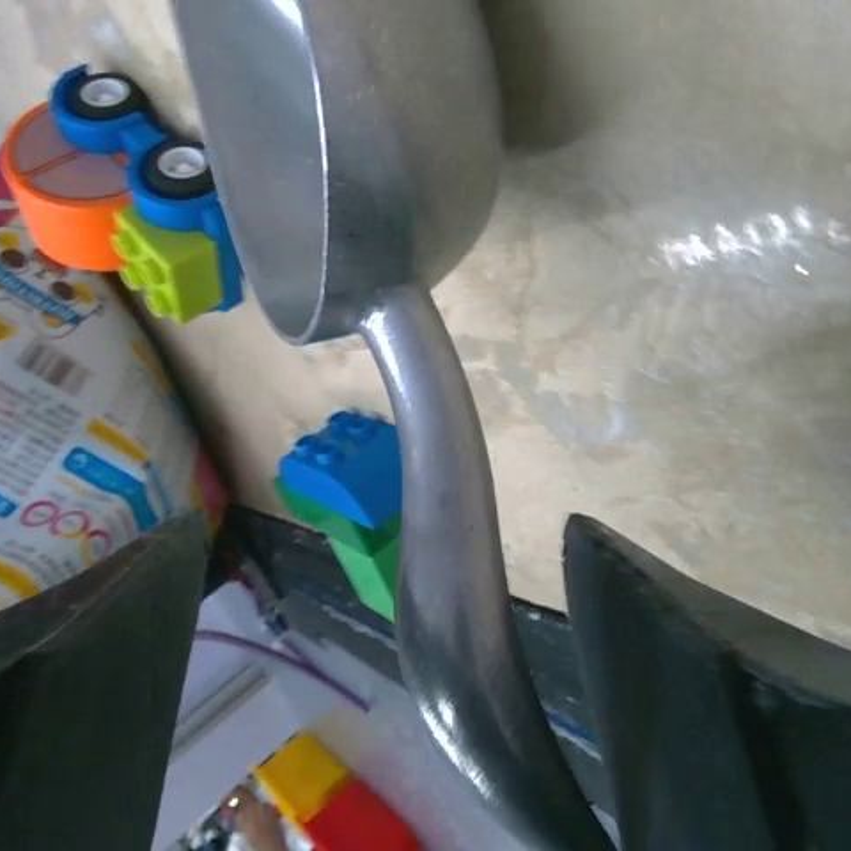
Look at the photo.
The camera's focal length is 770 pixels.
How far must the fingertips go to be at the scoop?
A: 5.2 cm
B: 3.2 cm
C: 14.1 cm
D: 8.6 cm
D
